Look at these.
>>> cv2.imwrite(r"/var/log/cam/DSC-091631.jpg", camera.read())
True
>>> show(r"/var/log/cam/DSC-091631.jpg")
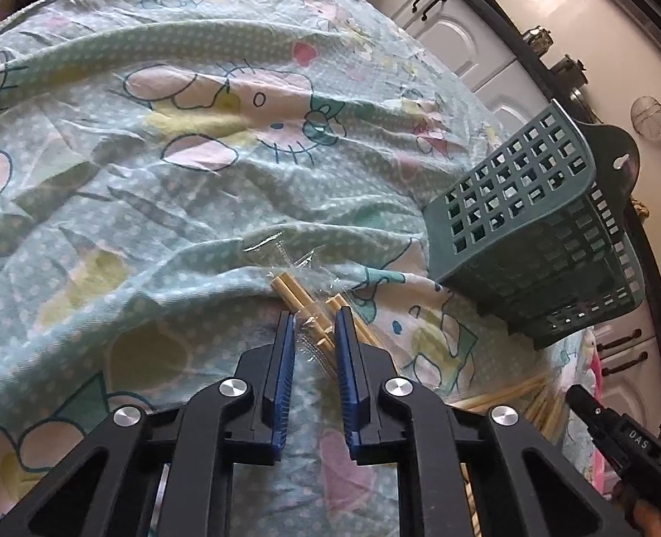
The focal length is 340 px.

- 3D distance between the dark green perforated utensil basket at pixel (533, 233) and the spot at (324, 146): 127 mm
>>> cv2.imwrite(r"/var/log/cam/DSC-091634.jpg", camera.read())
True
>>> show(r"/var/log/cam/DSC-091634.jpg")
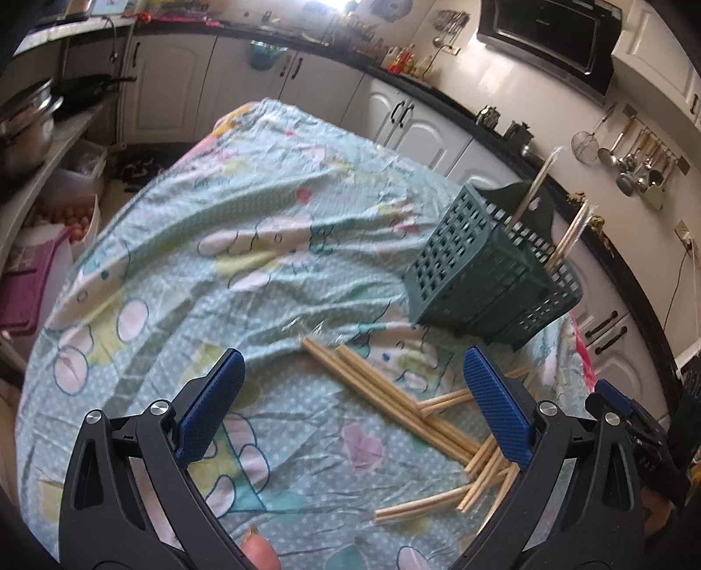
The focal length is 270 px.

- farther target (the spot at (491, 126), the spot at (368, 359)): the spot at (491, 126)
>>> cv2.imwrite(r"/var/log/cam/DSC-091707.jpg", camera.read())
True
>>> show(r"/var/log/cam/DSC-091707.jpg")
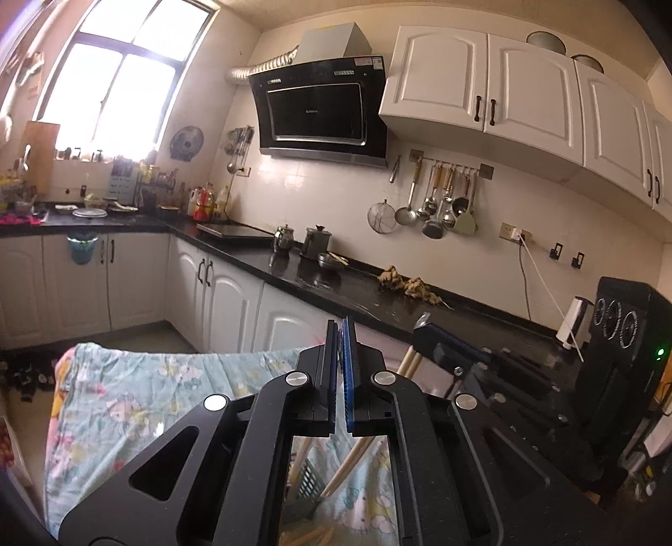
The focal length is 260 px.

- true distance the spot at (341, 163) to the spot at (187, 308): 1200 mm
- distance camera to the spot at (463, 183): 1092 mm
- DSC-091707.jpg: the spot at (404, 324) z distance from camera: 749 mm
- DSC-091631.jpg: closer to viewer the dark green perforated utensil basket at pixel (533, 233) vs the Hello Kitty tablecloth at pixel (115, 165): the Hello Kitty tablecloth
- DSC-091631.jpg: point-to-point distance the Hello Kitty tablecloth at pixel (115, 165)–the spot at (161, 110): 40 mm
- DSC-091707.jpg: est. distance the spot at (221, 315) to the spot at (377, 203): 952 mm
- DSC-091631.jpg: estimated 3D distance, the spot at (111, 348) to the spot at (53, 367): 20 mm
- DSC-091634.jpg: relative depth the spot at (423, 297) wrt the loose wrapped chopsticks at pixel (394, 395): 61 mm
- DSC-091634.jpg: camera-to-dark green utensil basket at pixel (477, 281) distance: 205 mm
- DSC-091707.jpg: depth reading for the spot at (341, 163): 1387 mm
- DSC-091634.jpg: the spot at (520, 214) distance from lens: 223 mm
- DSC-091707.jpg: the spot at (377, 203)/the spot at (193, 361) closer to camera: the spot at (193, 361)
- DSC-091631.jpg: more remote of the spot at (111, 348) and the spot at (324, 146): the spot at (324, 146)
